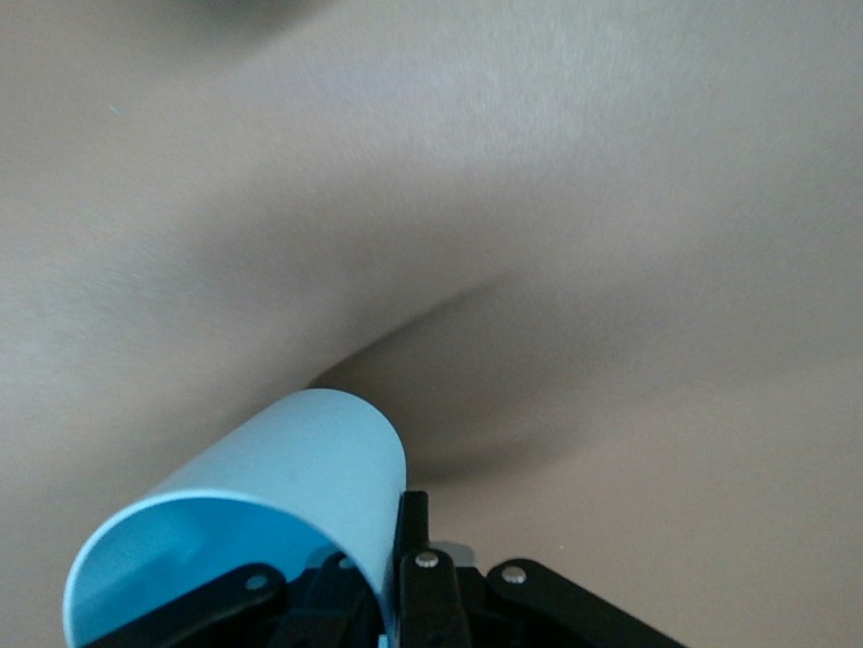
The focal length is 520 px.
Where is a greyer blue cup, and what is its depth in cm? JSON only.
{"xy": [306, 479], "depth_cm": 12.2}
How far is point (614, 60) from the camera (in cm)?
16.3
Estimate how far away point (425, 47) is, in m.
0.163
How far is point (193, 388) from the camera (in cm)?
19.5
